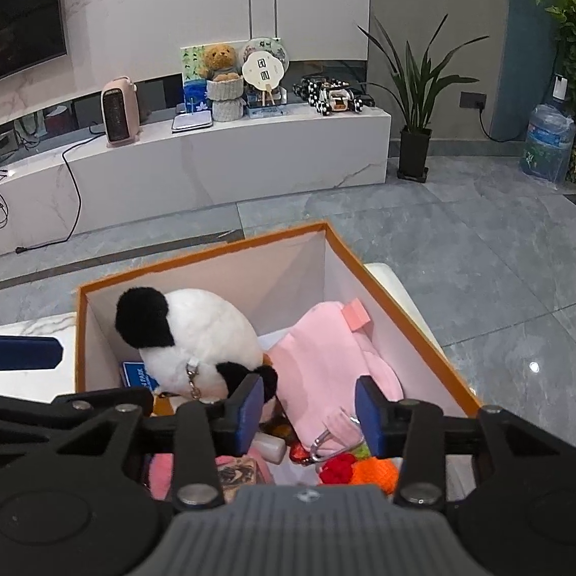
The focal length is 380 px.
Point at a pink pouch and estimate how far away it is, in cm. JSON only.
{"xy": [321, 358], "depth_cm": 28.1}
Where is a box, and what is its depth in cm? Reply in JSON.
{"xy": [276, 276], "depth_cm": 32.9}
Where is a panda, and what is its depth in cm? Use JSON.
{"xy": [185, 333], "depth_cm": 21.2}
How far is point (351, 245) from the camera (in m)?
1.199
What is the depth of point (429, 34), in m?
1.361
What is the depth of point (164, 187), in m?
1.273
